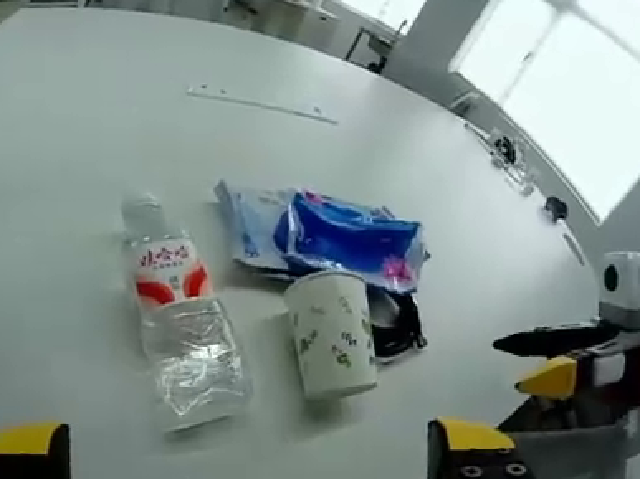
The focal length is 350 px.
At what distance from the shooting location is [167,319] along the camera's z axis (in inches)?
7.08

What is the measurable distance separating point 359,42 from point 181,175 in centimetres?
329.1

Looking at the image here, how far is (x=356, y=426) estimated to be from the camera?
0.245 meters

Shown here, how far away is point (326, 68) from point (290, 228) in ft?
2.707

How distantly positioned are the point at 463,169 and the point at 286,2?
3.093 meters

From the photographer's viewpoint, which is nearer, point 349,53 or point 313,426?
point 313,426

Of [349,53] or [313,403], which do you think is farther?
[349,53]

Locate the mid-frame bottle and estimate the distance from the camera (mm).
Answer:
[179, 321], 183 mm

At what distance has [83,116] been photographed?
338 millimetres

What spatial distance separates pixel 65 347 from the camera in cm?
17.4

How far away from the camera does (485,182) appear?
94.7cm

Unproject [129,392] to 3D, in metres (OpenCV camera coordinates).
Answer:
(-0.117, 0.096, 0.180)

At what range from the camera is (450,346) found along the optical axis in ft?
1.211

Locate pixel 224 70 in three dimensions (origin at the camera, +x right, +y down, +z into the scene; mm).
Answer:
(-172, -338, 611)

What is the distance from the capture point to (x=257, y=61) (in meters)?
0.733

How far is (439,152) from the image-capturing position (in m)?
0.877

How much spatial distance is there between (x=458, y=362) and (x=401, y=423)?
128mm

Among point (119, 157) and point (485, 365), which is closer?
point (119, 157)
